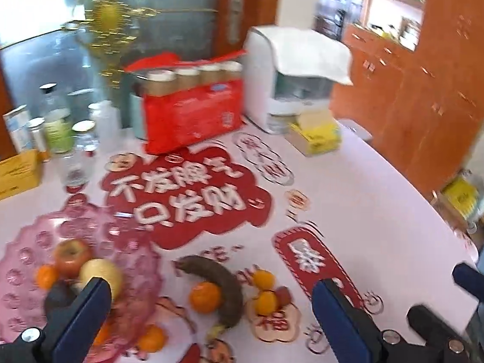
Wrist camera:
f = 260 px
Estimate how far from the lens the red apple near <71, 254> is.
35 centimetres

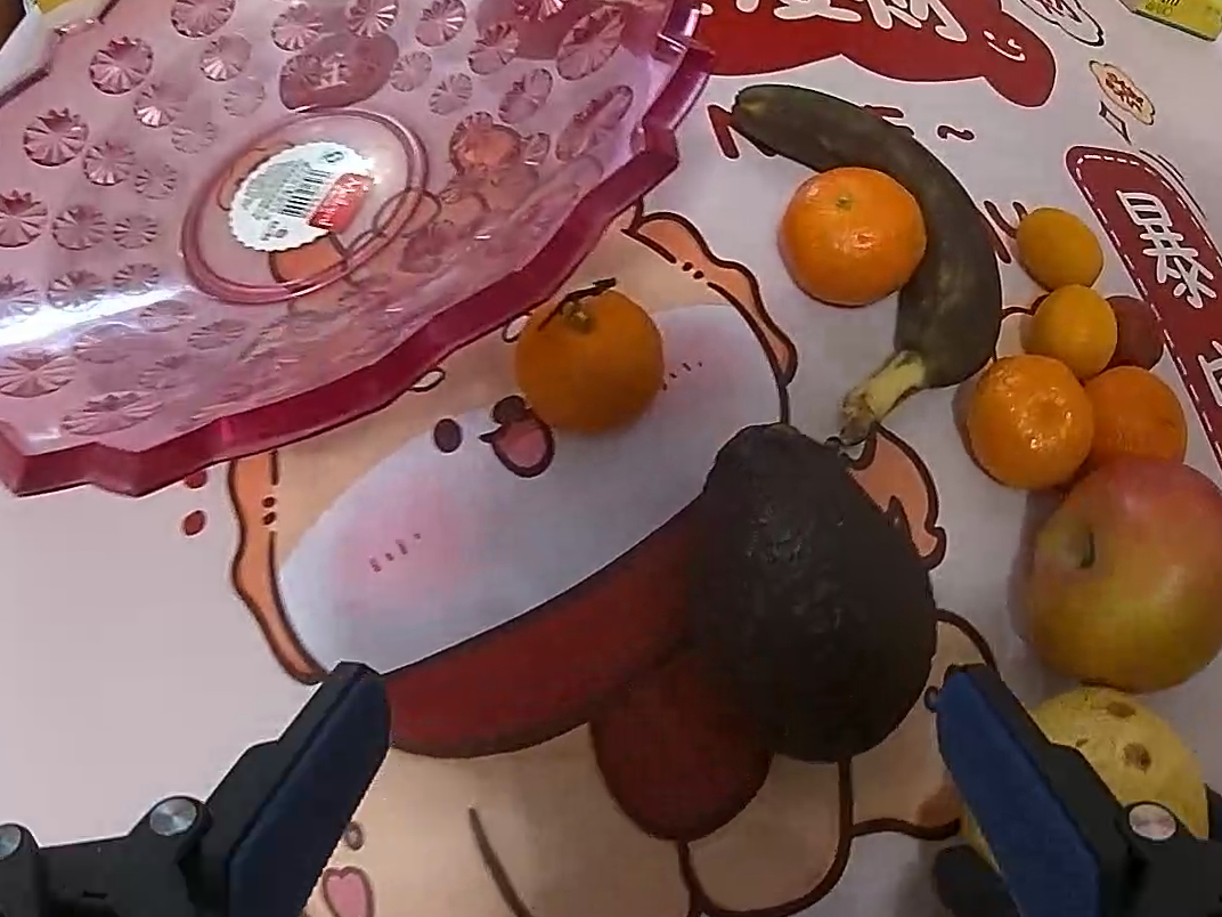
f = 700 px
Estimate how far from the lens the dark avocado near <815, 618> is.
14 centimetres

